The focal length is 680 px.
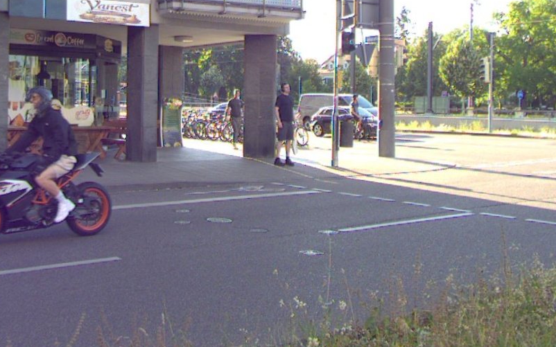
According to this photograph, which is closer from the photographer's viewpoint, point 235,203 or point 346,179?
point 235,203

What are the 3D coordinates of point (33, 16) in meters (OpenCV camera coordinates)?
(-5.57, -3.42, 14.72)

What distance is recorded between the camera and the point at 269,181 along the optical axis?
43.1ft

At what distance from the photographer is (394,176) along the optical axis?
46.9 feet

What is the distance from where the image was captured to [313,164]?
52.7 ft

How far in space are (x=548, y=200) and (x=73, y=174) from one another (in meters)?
7.32

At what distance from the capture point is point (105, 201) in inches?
303

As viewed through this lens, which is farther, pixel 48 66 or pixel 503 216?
pixel 48 66

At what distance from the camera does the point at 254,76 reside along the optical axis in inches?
700

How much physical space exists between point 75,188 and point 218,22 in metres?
9.56

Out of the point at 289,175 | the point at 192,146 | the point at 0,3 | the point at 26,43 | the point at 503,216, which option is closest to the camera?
the point at 503,216

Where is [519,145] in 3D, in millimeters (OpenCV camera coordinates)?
(7877, -980, 24248)

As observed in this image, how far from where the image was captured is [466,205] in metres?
10.6

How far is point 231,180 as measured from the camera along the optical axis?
1334cm

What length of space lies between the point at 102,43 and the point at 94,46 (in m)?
0.91

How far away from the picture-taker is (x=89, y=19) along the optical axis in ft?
50.6

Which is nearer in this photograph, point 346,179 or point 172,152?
point 346,179

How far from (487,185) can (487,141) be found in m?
13.6

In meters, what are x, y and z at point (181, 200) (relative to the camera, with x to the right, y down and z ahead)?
(-1.49, 0.40, 10.46)

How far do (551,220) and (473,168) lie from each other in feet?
23.5

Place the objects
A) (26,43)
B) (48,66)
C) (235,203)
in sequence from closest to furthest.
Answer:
(235,203) → (26,43) → (48,66)

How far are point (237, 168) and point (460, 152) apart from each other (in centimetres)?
897

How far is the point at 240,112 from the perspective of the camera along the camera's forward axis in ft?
58.7
